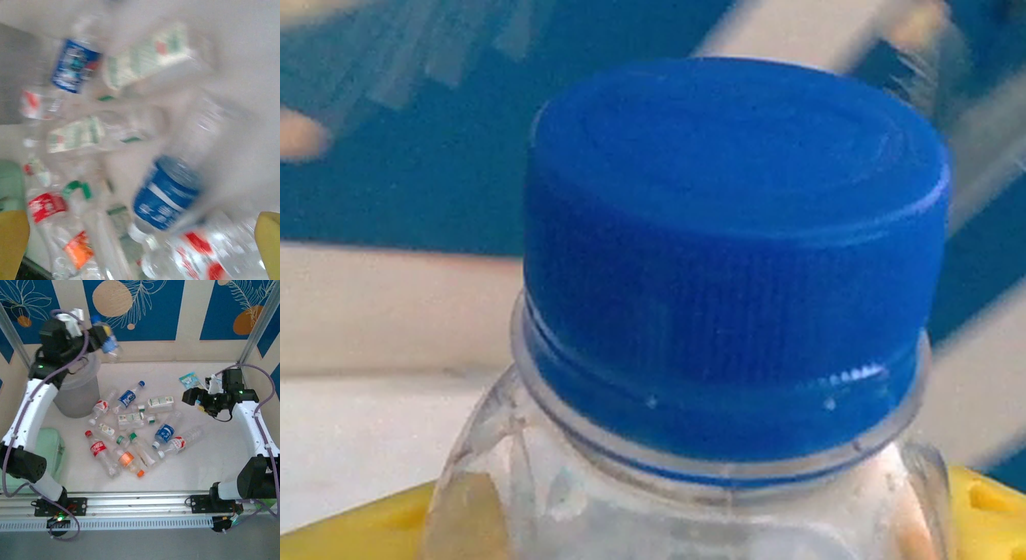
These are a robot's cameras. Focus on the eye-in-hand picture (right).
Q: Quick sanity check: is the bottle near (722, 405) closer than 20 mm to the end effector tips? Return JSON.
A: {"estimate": false}
